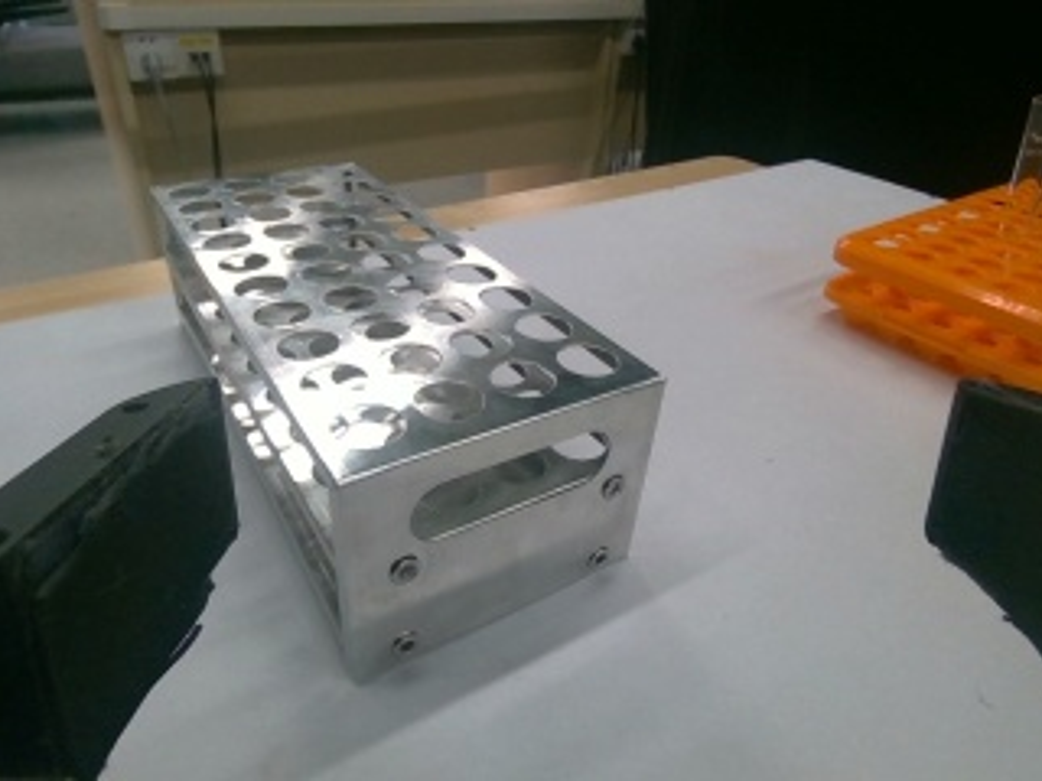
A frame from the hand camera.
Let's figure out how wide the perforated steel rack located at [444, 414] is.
The perforated steel rack located at [444, 414]: about 121 mm.
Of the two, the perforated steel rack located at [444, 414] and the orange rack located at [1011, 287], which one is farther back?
The orange rack, I'd say.
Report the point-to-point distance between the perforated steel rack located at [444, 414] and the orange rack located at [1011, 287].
It comes to 308 mm.
